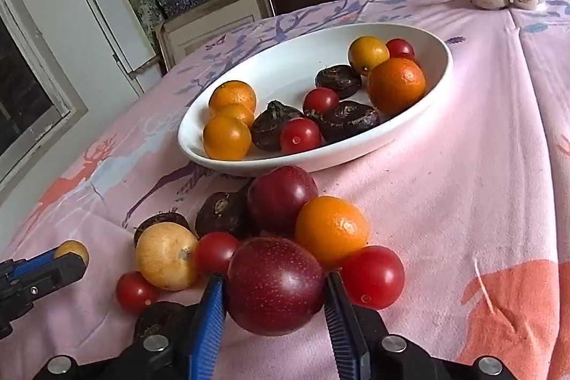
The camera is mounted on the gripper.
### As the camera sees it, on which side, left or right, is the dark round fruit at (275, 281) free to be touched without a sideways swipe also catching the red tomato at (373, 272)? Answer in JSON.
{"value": "left"}

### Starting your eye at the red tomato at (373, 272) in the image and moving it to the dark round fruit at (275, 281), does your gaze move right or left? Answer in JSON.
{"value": "left"}

